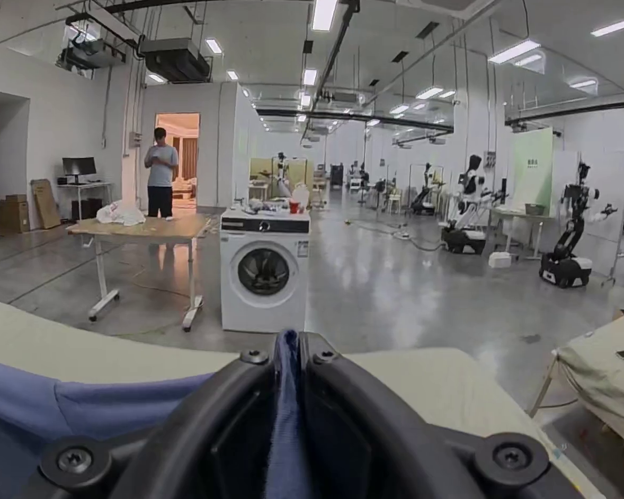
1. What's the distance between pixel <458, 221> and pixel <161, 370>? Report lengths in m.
4.686
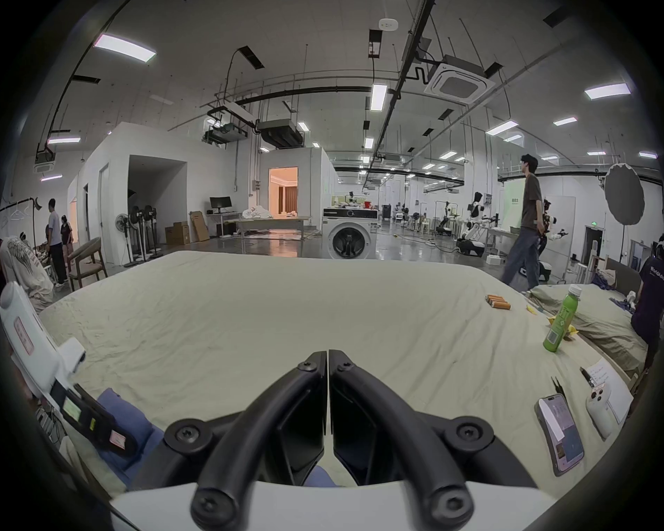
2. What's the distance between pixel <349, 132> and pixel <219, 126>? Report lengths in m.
5.563
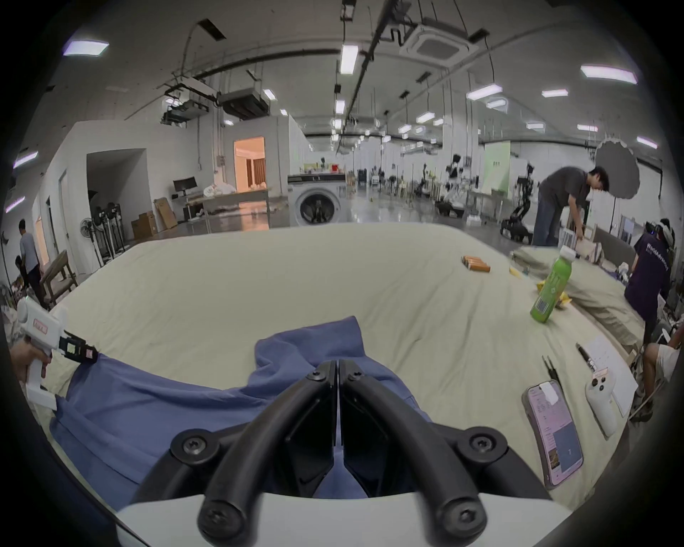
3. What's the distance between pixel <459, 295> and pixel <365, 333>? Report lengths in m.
0.250
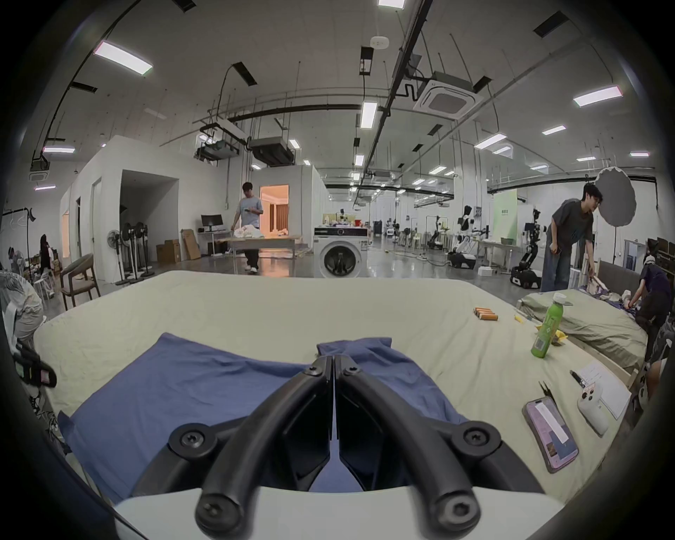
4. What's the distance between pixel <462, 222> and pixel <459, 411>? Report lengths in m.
5.120
